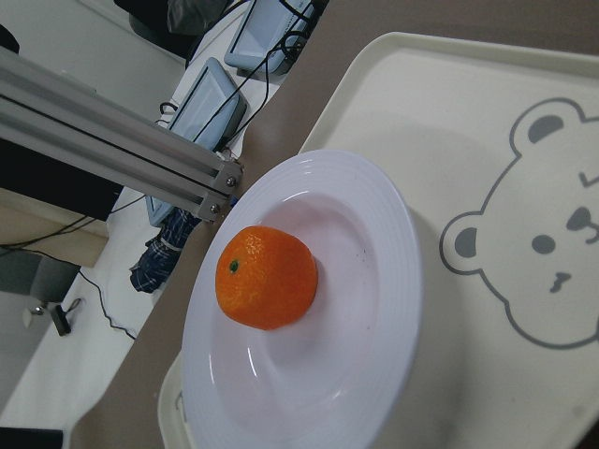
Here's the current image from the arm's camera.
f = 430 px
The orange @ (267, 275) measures 0.07 m across.
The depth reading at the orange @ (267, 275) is 0.28 m.
